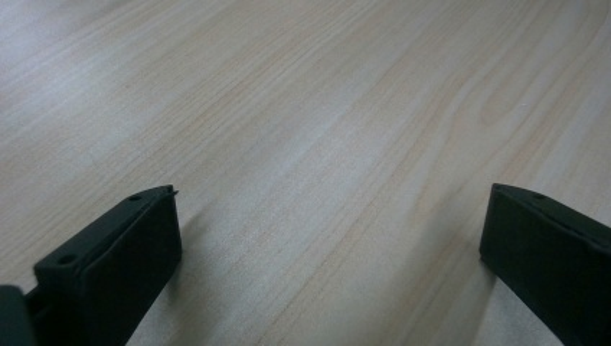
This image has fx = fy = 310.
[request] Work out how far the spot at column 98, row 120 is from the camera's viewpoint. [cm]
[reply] 11.9
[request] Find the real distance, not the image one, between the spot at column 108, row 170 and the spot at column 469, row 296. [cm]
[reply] 12.4
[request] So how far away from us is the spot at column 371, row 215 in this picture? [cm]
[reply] 10.2
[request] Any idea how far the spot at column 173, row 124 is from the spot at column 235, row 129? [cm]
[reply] 2.4
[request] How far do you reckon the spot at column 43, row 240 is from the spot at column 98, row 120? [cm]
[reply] 4.7
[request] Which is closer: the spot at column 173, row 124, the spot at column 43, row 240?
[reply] spot at column 43, row 240
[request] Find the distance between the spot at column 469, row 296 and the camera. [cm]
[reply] 9.1
